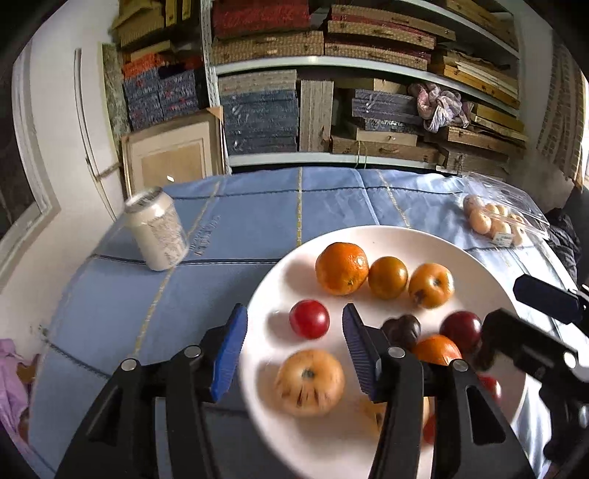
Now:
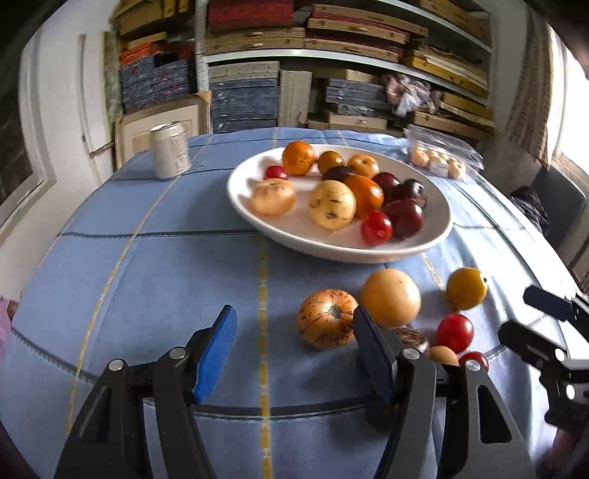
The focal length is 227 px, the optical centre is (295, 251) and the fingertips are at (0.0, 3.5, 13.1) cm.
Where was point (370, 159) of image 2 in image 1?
[445, 274]
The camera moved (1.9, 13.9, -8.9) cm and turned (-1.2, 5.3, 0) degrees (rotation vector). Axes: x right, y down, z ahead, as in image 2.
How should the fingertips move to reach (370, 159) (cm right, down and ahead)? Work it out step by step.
In image 1: (445, 274)
Lens distortion: too large to triangulate
Depth by eye ≈ 27.2 cm
Right of the camera ≈ 10.0 cm
Down from the camera ≈ -12.2 cm
Offset = (right, down, depth) − fingertips = (10.0, -12.2, 27.2) − (0.0, 3.5, 13.1) = (10.0, -15.7, 14.1) cm
Between the fingers? no
